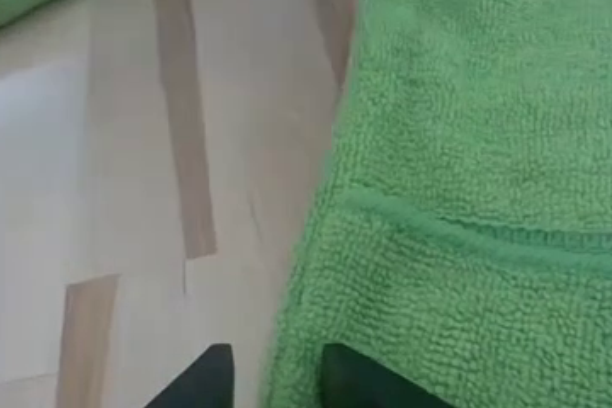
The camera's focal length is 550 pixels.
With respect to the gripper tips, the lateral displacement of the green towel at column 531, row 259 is 0.054 m right.
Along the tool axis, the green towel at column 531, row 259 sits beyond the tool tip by 0.013 m.
